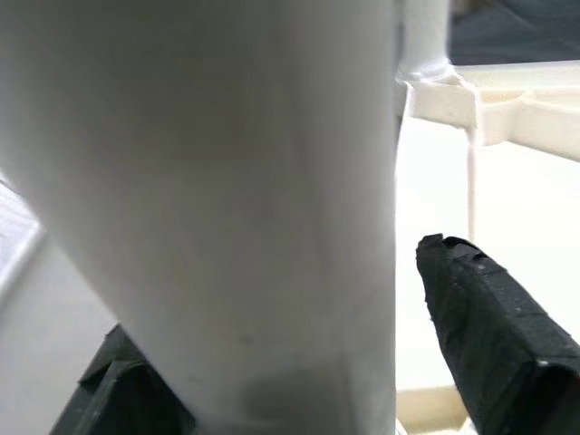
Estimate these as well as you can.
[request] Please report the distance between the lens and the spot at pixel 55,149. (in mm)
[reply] 49 mm
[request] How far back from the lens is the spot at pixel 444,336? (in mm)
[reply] 80 mm
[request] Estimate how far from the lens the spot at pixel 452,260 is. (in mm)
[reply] 80 mm
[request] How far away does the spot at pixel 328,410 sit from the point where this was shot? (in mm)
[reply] 68 mm
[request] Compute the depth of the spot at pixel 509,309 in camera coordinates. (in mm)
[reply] 64 mm
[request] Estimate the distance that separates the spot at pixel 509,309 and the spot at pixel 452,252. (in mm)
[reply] 21 mm
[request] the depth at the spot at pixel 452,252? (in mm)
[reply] 83 mm
